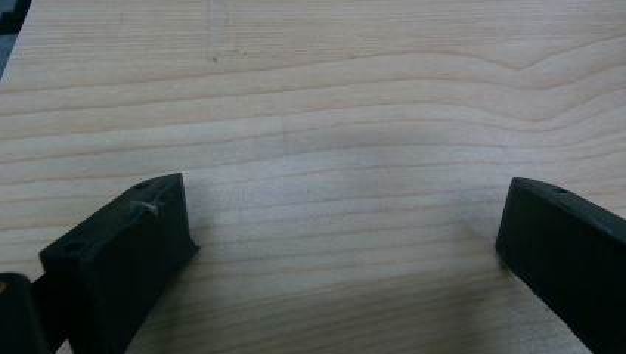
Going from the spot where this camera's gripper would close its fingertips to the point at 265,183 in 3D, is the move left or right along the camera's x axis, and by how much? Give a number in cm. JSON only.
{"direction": "left", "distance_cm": 2.6}

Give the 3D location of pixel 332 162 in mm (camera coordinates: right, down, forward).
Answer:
(7, -5, 111)

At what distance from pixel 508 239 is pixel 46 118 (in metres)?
0.16

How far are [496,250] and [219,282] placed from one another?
8.5 cm

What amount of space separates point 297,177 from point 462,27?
3.92 inches

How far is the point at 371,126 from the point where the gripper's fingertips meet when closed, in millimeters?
29

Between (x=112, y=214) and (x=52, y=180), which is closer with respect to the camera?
(x=112, y=214)

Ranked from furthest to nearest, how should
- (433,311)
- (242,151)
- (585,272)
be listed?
(242,151) → (433,311) → (585,272)

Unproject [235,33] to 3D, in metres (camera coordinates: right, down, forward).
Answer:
(-0.033, -0.062, 0.136)

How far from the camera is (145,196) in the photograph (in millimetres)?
73

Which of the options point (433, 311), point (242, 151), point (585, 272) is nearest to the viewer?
point (585, 272)

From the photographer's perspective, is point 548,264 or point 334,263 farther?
point 334,263

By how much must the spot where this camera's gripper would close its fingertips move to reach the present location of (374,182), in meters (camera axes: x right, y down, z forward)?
(0.011, -0.006, -0.006)

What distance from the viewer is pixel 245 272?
0.315 ft

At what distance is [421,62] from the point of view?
129 mm

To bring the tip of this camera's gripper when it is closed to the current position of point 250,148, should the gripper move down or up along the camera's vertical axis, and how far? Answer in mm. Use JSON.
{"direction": "up", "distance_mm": 18}

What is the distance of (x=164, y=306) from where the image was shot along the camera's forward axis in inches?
3.63

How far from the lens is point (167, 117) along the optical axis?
0.389 ft

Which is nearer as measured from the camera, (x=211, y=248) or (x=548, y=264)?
(x=548, y=264)

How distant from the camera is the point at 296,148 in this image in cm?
11.3

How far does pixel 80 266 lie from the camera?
5.3cm

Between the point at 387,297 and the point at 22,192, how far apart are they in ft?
0.41

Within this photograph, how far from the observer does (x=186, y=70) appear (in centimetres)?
12.8

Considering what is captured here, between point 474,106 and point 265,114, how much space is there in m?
0.08

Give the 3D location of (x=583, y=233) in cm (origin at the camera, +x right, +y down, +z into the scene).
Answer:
(5.2, 1.1, 6.1)

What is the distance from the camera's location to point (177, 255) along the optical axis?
8.1 centimetres

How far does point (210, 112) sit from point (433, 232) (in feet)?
0.29
